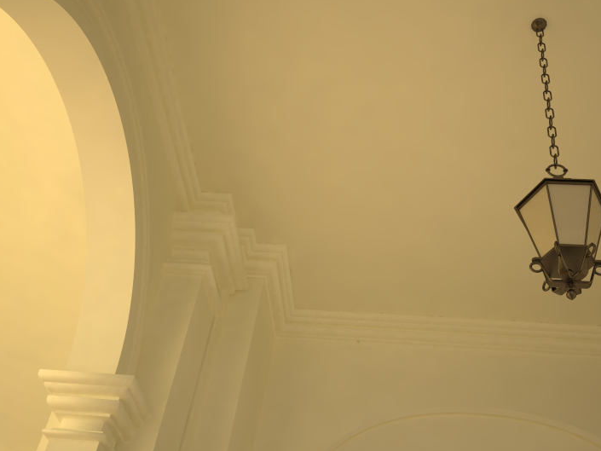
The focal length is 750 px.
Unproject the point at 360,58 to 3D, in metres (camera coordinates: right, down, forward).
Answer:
(0.46, -1.25, 5.86)

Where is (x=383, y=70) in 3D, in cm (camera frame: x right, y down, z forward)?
(64, -118, 591)

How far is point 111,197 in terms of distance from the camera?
18.2 feet

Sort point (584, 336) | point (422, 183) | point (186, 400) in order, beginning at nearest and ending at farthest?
point (186, 400), point (422, 183), point (584, 336)

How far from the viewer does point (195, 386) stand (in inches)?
247

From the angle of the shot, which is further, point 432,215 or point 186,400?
point 432,215

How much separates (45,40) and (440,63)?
9.19ft

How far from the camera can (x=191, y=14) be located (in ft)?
19.0

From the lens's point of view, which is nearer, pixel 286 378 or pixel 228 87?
pixel 228 87

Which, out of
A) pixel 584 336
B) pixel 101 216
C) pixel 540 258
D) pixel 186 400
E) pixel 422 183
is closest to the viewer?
pixel 540 258

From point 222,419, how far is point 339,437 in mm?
1440

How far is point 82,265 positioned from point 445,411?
419cm

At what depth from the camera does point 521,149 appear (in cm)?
623

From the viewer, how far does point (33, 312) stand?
896cm

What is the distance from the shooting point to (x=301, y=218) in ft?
23.4

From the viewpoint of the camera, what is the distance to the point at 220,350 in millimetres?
6782

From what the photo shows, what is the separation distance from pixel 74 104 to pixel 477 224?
12.0ft

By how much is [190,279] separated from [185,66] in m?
1.73

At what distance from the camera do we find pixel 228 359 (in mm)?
6704

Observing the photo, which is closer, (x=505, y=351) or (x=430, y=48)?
(x=430, y=48)

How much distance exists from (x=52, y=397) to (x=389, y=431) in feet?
12.1

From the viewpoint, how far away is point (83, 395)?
5.12m

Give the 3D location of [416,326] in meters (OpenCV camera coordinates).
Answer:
(1.24, 1.08, 7.87)
